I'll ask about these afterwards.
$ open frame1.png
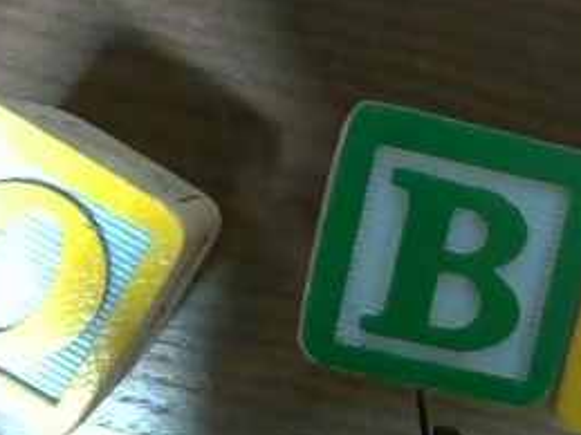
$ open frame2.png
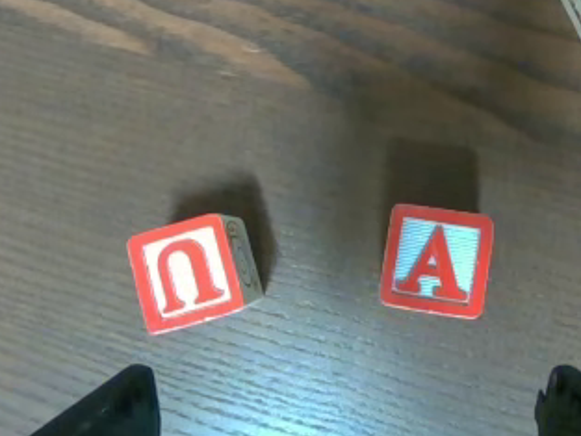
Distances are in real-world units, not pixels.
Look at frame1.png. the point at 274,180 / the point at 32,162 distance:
3.9 centimeters
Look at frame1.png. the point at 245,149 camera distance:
11.1 centimeters
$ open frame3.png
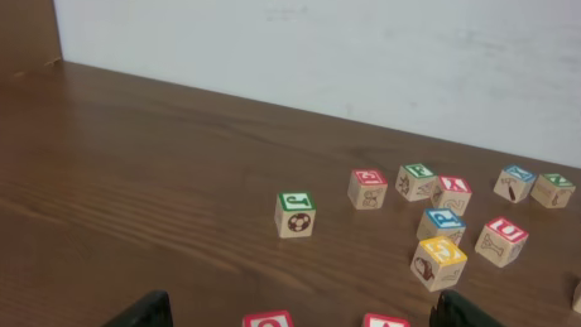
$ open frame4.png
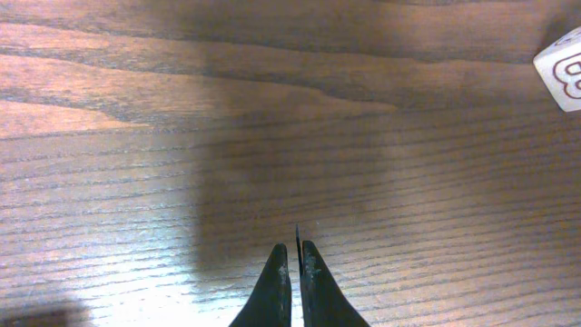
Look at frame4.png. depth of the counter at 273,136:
12.1 centimeters
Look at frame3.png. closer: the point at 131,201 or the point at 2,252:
the point at 2,252
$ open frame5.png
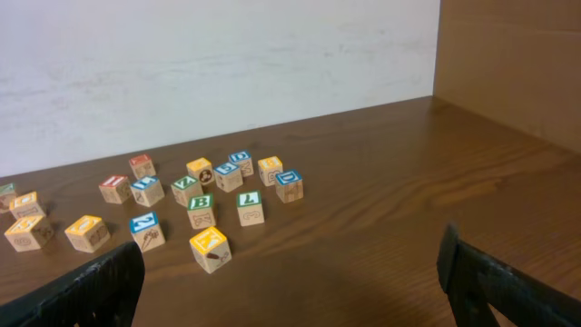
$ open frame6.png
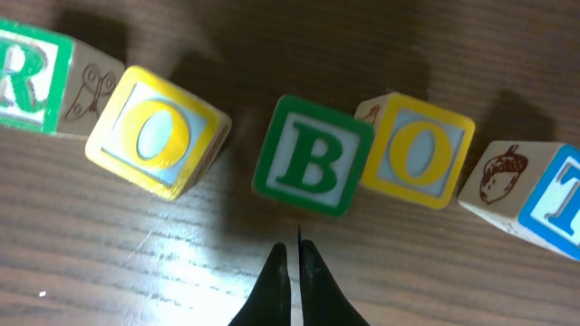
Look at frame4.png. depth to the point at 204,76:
11.9 centimeters
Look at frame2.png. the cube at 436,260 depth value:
17.3 centimeters
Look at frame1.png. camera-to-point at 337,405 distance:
11.3 centimeters
